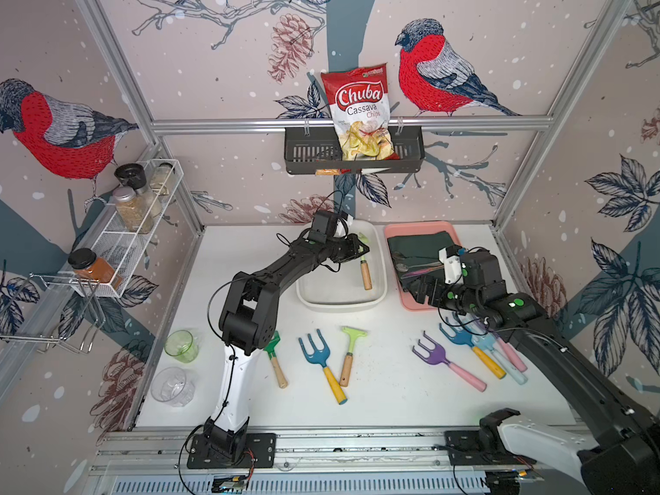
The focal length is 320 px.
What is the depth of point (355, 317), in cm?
97.1
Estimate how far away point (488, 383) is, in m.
0.85
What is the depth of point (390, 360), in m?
0.89
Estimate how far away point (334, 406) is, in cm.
82.0
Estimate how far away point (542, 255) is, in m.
1.04
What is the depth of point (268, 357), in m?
0.89
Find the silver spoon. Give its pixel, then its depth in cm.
(401, 267), 106.9 cm
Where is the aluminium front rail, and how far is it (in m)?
(299, 452), 0.757 m
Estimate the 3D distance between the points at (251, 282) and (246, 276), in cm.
1.6
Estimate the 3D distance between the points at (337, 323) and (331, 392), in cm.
20.5
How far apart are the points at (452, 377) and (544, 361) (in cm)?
41.2
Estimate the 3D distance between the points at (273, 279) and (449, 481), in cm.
60.7
